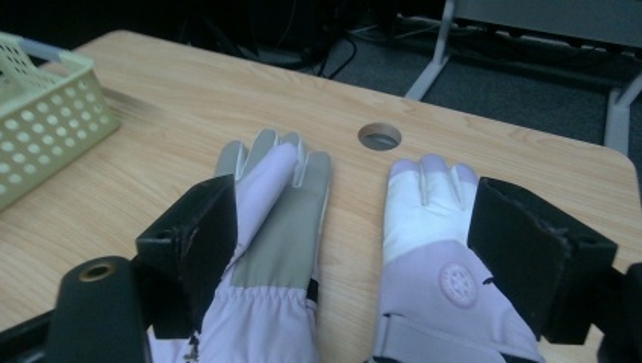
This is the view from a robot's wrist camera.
### distance camera the spot at (158, 46)
In mm, please. Reply in plain English.
About 550 millimeters.

### How far away from the viewer does the spot at (598, 138) sit? In mm, please. Reply in plain English.
Somewhere near 1259 millimeters.

### Give me the depth of the spot at (588, 129). In mm, please. Reply in plain English.
Its depth is about 1296 millimeters.

### Let me check the distance from the spot at (623, 279) to the spot at (158, 46). In mm, please. Reply in plain English.
That's roughly 639 millimeters.

